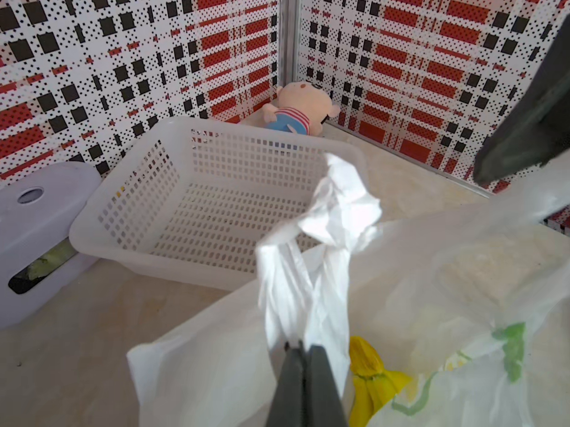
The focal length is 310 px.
Estimate the camera's range to pixel (60,226).
394 mm

Could you tell me how far apart pixel (91,310) and pixel (201,18) really are?
477 mm

How much distance separates the camera from pixel (2,120)?
404 mm

Please give distance of pixel (2,120) from pixel (60,226).
150 mm

Depth reading at pixel (178,50)?
547 mm

